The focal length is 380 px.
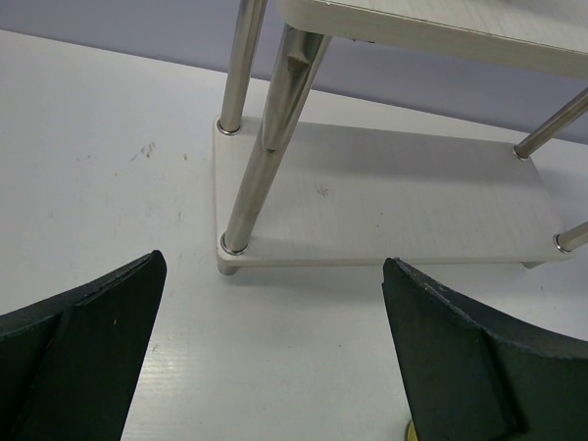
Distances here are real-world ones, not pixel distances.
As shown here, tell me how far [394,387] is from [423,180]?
0.873 feet

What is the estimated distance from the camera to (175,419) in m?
0.369

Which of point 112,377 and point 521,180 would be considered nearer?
point 112,377

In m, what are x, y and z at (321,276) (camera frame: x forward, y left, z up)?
(0.485, -0.035, -0.071)

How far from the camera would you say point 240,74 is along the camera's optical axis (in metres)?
0.397

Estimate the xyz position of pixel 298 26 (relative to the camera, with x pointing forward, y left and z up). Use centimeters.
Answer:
(16.9, -0.2, 8.6)

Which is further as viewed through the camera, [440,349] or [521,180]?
[521,180]

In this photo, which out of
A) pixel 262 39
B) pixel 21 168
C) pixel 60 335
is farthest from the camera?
pixel 262 39

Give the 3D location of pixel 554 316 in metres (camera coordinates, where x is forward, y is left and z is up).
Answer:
(0.556, -0.377, -0.138)

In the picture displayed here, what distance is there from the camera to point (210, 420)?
0.378 metres

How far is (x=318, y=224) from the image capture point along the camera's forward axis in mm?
442

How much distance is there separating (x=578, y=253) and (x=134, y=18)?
77.4 centimetres

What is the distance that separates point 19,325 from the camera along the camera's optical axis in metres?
0.077

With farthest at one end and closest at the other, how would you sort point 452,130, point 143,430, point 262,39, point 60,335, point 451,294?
point 452,130
point 262,39
point 143,430
point 451,294
point 60,335

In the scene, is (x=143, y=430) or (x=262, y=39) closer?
(x=143, y=430)

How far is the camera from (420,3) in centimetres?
17.9

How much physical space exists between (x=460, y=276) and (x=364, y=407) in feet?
0.767

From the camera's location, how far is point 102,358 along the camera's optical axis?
101 mm

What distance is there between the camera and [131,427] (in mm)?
357

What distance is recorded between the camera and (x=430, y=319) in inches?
3.95

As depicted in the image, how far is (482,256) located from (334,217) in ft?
0.660

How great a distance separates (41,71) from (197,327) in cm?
41.3

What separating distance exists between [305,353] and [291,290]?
0.074m
